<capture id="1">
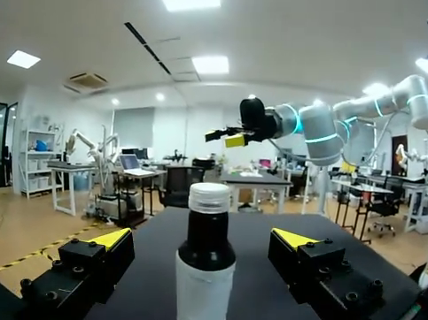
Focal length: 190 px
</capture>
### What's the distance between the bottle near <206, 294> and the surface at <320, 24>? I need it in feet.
7.5 feet

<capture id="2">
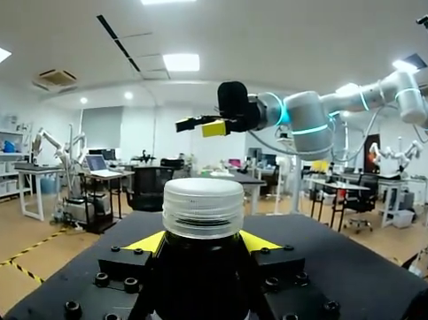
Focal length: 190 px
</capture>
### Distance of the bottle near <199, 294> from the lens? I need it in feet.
Roughly 0.3 feet from the viewpoint.

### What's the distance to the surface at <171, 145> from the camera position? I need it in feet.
The surface at <171, 145> sits about 13.1 feet away.

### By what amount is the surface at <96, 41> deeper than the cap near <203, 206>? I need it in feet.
4.9 feet.

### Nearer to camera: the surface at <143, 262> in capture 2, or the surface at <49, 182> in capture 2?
The surface at <143, 262> in capture 2 is the nearer one.

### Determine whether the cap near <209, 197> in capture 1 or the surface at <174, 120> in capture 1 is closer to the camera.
The cap near <209, 197> in capture 1 is nearer the lens.

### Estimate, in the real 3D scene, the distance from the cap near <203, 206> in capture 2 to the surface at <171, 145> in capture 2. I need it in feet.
About 13.2 feet, straight-line.

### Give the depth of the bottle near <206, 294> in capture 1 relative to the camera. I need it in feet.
The bottle near <206, 294> in capture 1 sits about 0.5 feet away.

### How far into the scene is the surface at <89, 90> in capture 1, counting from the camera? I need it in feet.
Close to 10.1 feet.

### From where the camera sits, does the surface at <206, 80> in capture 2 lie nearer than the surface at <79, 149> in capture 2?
Nope.

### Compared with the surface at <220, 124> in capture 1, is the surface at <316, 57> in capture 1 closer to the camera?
Yep.

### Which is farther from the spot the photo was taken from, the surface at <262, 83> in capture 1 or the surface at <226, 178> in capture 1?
Farther: the surface at <262, 83> in capture 1

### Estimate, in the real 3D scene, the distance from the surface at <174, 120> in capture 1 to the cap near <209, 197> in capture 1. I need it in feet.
Estimated: 13.9 feet.

